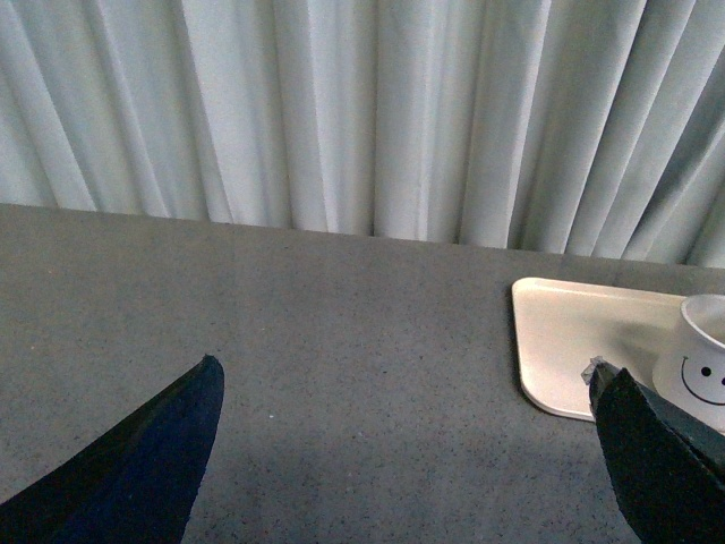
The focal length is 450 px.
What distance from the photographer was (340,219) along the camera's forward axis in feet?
2.441

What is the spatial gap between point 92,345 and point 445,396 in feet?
1.196

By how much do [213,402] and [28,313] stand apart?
0.550m

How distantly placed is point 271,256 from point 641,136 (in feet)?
1.684

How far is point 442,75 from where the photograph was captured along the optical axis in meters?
0.590

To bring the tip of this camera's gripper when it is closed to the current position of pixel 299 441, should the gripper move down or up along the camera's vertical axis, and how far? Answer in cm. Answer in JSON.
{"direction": "down", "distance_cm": 11.2}

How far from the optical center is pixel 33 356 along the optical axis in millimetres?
450

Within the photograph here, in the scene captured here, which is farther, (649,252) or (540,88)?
(649,252)

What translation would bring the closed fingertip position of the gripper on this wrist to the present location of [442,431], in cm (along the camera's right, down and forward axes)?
(5.9, 10.8, 28.1)

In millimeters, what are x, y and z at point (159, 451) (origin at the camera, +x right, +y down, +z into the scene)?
(-34, 29, 74)

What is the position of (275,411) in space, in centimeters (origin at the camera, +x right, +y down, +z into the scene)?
(-7.6, 11.7, 39.5)

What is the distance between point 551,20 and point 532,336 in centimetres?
36.8

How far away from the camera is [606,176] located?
0.593 meters

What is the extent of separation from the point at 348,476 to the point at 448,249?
1.391 ft

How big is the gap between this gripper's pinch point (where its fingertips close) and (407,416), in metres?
0.312

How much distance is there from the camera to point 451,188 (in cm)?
69.2

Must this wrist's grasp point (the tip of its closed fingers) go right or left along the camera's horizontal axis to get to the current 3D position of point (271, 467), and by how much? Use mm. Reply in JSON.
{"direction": "left", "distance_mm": 79}

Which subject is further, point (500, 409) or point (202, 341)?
point (202, 341)

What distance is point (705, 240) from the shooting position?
65.5 cm

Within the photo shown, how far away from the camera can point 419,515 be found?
31.8cm

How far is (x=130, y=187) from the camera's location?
75.9 centimetres

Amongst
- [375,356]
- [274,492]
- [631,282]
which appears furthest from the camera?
[631,282]

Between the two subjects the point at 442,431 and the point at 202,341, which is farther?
the point at 202,341

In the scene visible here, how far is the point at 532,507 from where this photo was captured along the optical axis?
324 millimetres

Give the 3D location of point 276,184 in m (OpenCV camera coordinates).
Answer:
(-0.136, -0.151, 0.724)

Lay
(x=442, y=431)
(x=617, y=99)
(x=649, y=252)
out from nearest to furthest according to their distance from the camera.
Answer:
(x=442, y=431) < (x=617, y=99) < (x=649, y=252)

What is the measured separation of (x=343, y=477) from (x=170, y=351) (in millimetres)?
232
